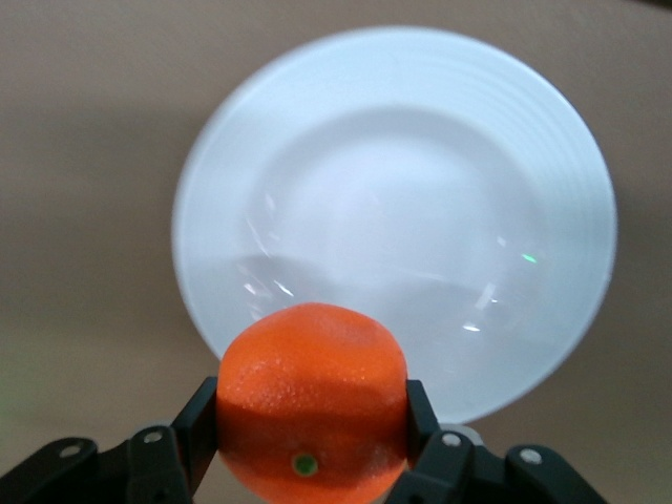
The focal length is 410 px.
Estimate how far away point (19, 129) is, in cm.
22.0
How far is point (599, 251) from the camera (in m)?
0.201
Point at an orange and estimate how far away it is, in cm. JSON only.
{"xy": [311, 383], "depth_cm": 12.7}
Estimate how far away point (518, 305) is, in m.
0.224
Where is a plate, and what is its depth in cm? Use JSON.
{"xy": [395, 173], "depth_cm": 20.5}
